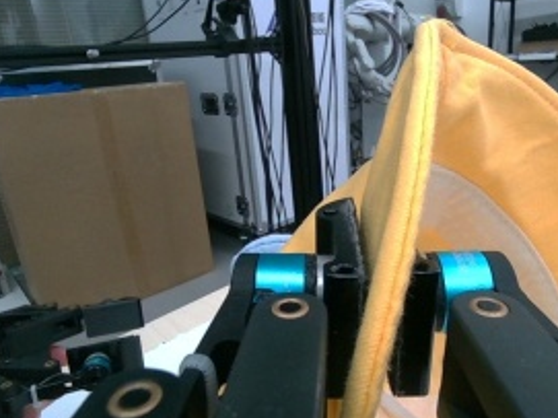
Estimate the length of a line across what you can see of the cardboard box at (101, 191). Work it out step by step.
Actual span ~ 68.8 cm
Endpoints: (5, 206), (198, 177)
Span in the image = sqrt((198 - 5)**2 + (206 - 177)**2) = 195 px
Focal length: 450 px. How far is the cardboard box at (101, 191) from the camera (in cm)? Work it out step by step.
Distance from the camera = focal length * actual span / span in the image = 450 * 68.8 / 195 = 158.8 cm
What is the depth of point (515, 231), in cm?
17.0
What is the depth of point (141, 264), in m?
1.80
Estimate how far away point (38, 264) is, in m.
1.57
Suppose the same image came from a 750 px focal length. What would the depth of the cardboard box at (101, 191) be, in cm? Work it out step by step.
Distance from the camera = focal length * actual span / span in the image = 750 * 68.8 / 195 = 264.6 cm
